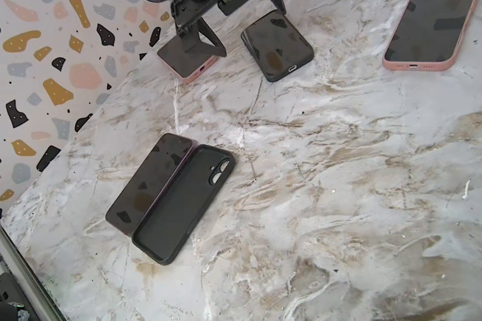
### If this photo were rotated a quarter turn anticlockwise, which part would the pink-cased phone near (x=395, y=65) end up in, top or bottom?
Top

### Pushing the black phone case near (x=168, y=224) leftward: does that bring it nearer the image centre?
No

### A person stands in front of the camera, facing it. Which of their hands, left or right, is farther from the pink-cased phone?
Right

